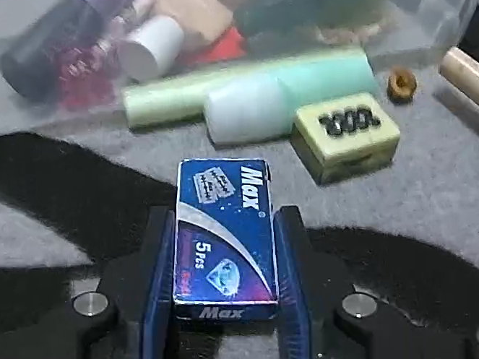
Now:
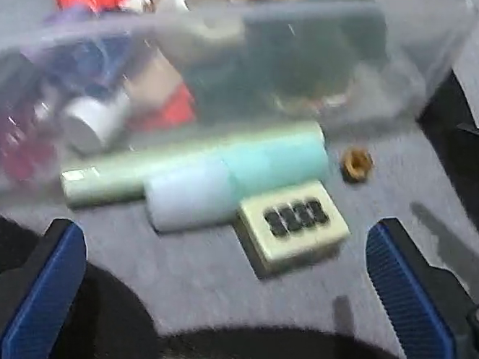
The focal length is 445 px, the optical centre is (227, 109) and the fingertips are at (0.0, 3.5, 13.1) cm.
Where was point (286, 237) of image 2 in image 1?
[342, 137]
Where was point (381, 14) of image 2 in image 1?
out of view
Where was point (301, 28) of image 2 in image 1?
out of view
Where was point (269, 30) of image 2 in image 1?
out of view
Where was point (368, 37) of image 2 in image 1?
out of view
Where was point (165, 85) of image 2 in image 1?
[214, 23]
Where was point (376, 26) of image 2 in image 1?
out of view
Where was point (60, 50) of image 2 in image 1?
out of view
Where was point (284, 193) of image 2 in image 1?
[336, 101]
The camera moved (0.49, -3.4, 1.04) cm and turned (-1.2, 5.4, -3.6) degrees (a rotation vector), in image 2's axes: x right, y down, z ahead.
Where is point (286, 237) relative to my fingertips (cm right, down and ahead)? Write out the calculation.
Same point in image 1: (342, 137)
Lens distortion: small
With the camera's turn undone = (342, 137) rotated by (1.2, -5.4, 3.6) degrees = (296, 133)
Disparity in y = 133 - 237 = -104 px
Pixels from centre = 133 - 109 = 24 px
Depth = (focal length * move down - pixels from centre * move ahead) / disparity = (445 * (-3.4) - 24 * 1.04) / (-104) = (-1513 - 24.96) / (-104) = -1537.96 / (-104) = 14.8 cm
Right of the camera = (x - centre x) * depth / focal length = (286 - 227) * 14.8 / 445 = 2.0 cm
Down from the camera = (y - centre y) * depth / focal length = (237 - 109) * 14.8 / 445 = 4.3 cm
From the fingertips = (right, down, depth) - fingertips = (2.0, 4.3, 14.8) - (0.0, 3.5, 13.1) = (2.0, 0.8, 1.7) cm
Between the fingers? maybe
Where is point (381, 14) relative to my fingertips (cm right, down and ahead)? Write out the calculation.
Same point in image 1: out of view, so can't triangulate
Depth by eye ~ 15.0 cm
Right of the camera ~ 5.5 cm
Down from the camera ~ -3.4 cm
From the fingertips = (right, down, depth) - fingertips = (5.5, -3.4, 15.0) - (0.0, 3.5, 13.1) = (5.5, -6.9, 1.9) cm
Between the fingers? no
